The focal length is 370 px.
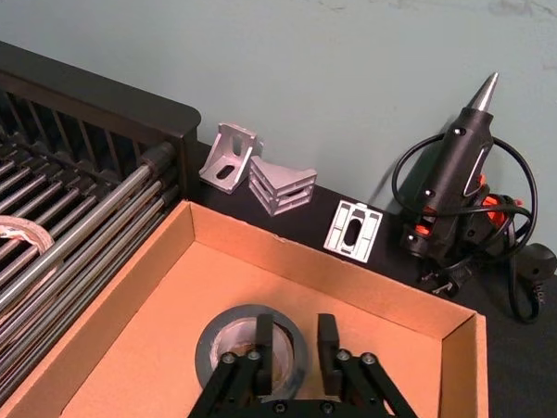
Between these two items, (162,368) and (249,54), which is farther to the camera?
(249,54)

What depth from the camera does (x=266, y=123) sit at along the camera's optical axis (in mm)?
323

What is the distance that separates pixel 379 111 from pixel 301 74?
2.59 inches

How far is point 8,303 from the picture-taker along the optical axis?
0.151 meters

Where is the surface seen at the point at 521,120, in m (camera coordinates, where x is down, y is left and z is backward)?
(-0.059, -0.163, -0.242)

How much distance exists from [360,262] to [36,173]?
0.267 meters

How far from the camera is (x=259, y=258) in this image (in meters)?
0.259

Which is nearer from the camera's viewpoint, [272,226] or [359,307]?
[359,307]

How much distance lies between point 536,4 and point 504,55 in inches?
1.12

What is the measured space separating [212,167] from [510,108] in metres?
0.234

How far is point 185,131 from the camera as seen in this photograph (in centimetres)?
22.7

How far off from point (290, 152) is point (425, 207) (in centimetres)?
13.5

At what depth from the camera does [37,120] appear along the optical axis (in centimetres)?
27.3

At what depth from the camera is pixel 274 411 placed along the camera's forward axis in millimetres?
115

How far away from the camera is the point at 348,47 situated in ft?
0.839

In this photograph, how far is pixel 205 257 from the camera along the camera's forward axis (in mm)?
267

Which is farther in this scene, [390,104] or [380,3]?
[390,104]

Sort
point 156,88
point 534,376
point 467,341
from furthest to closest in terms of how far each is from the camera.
point 156,88, point 534,376, point 467,341

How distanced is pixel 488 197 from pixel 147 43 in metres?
0.300

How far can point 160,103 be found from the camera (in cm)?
24.4

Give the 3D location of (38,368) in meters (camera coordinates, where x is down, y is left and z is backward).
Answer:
(0.074, 0.111, -0.167)

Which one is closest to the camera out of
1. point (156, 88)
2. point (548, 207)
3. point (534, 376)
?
point (534, 376)

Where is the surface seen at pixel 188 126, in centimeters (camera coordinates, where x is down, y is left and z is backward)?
(-5.2, 5.6, -23.1)
